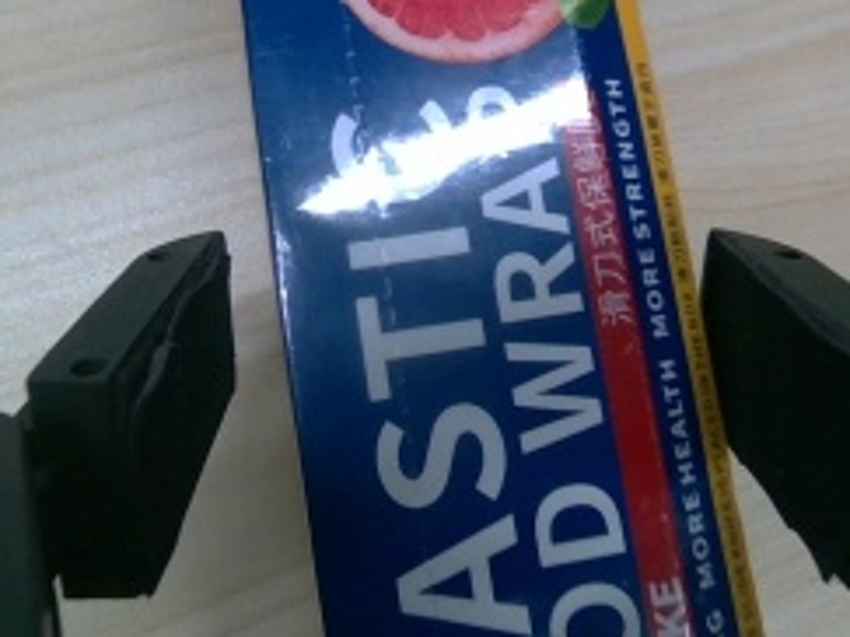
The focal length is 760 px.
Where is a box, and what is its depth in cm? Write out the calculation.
Location: (519, 484)
Endpoints: (278, 261), (676, 207)
Size in the image = sqrt((676 - 278)^2 + (261 - 207)^2) = 402 px
Real size: about 4.7 cm
Distance = focal length * real size / size in the image = 760 * 4.7 / 402 = 8.9 cm
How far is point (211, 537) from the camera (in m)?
0.128
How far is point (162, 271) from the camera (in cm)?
8.6
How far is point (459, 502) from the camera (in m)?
0.082
